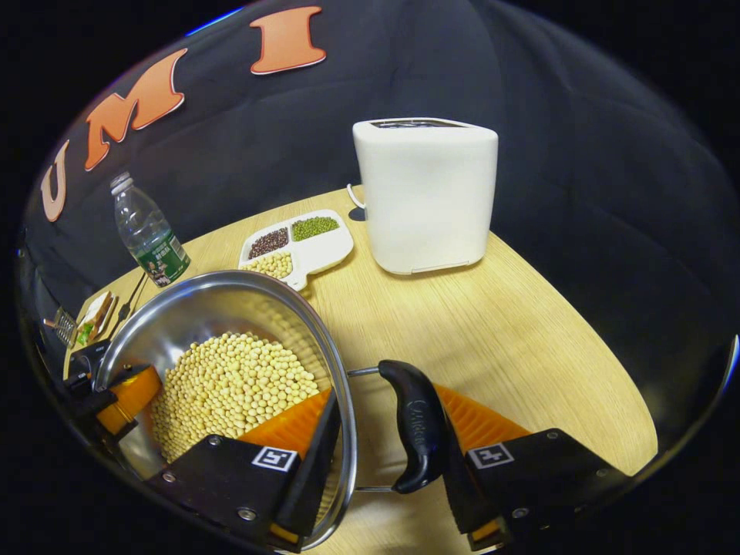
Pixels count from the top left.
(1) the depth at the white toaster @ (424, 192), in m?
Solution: Close to 0.188 meters.
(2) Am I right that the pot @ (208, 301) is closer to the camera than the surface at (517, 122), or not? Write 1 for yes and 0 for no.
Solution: 1
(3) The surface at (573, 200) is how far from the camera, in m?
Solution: Looks like 0.426 meters.
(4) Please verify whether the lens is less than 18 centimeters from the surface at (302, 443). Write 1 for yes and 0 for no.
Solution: 1
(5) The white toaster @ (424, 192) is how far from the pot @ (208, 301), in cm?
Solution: That's roughly 22.9 centimeters.
